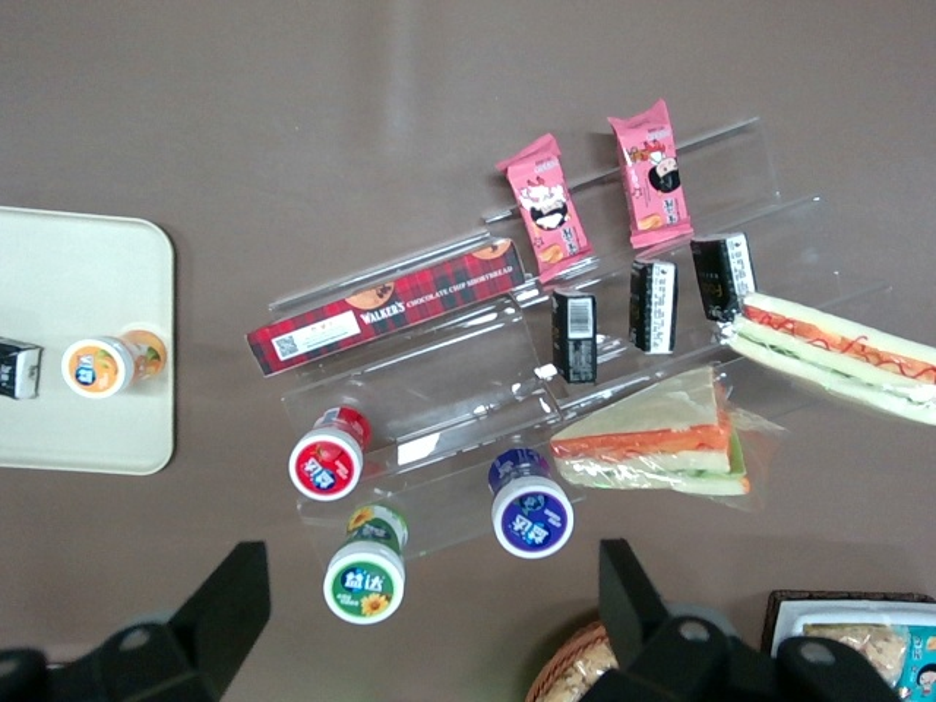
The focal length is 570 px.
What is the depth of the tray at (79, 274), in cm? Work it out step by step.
Real size ≈ 26.8 cm
Edges: (87, 215), (87, 471)
Size in pixels = 471 - 215 = 256 px
Distance = focal length · real size / size in pixels = 570 · 26.8 / 256 = 59.7 cm
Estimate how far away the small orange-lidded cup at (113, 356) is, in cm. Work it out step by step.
Real size ≈ 4.8 cm
Edges: (110, 337), (119, 390)
Size in pixels = √((119 - 110)² + (390 - 337)²) = 54 px
Distance = focal length · real size / size in pixels = 570 · 4.8 / 54 = 50.7 cm
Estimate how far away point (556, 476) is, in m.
0.50
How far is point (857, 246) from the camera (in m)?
0.60
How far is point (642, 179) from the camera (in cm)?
51.2
